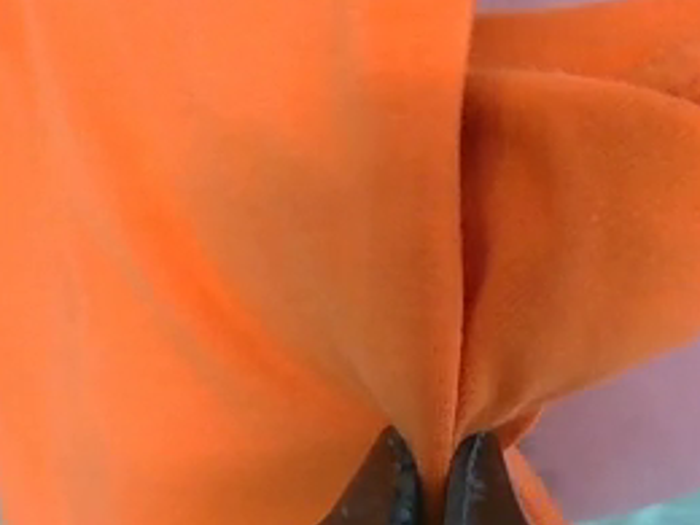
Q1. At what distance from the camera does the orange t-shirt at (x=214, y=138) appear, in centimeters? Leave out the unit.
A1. 16.9

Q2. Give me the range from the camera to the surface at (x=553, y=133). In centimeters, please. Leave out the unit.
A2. 14.5

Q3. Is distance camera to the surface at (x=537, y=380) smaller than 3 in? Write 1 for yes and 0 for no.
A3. 0

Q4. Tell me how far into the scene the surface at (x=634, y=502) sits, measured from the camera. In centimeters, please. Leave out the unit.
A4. 31.2

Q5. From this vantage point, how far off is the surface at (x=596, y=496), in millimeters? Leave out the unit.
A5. 303

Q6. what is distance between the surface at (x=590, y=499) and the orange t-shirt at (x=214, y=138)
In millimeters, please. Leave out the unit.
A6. 184

